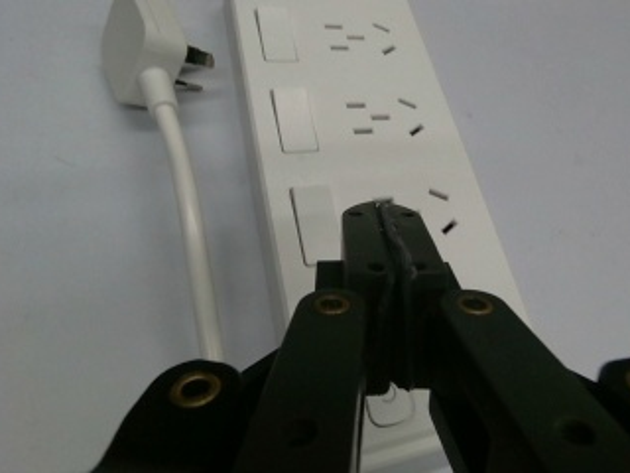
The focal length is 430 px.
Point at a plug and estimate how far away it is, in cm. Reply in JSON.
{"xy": [144, 40], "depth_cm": 14.8}
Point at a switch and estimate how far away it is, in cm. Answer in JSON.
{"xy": [294, 121], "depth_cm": 16.2}
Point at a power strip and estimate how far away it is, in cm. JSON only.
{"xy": [355, 136], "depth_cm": 16.6}
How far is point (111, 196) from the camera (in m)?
0.159
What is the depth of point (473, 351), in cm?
6.3
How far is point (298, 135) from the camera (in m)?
0.160
